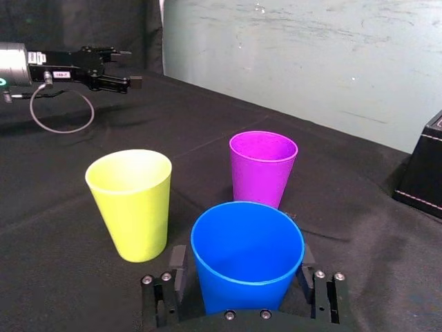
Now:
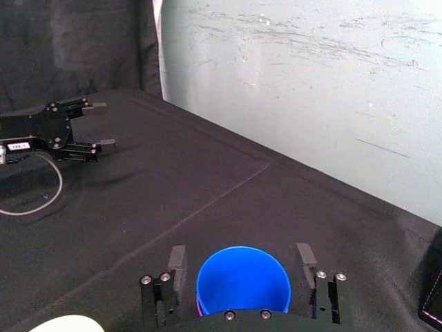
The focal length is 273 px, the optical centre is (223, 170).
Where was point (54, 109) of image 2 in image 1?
[89, 51]
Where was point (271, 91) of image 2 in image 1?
[265, 73]
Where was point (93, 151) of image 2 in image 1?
[124, 82]
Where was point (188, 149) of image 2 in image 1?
[195, 106]
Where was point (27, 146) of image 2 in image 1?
[68, 75]
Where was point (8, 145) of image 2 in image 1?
[53, 72]
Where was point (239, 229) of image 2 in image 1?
hidden
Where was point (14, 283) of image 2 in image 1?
[61, 178]
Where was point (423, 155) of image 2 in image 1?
[398, 120]
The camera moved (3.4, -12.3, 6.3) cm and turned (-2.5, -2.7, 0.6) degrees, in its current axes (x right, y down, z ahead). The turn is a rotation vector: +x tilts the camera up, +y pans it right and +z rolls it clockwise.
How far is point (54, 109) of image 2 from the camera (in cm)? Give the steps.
Same point in image 1: (89, 51)
Lens distortion: small
With the camera's turn undone = (89, 51) rotated by (2.5, 2.7, -0.6) degrees = (101, 41)
Disparity in y = 41 - 109 = -68 px
Pixels from centre = 41 - 170 = -129 px
Depth = (focal length * move down - pixels from centre * move ahead) / disparity = (273 * (-12.3) - (-129) * 6.3) / (-68) = (-3357.9 - (-812.7)) / (-68) = -2545.2 / (-68) = 37.4 cm
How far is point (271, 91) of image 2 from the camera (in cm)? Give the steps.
Same point in image 1: (265, 73)
Lens distortion: small
With the camera's turn undone = (265, 73) rotated by (2.5, 2.7, -0.6) degrees = (278, 58)
Disparity in y = 58 - 91 = -33 px
Pixels from centre = 58 - 170 = -112 px
Depth = (focal length * move down - pixels from centre * move ahead) / disparity = (273 * (-12.3) - (-112) * 6.3) / (-33) = (-3357.9 - (-705.6)) / (-33) = -2652.3 / (-33) = 80.4 cm
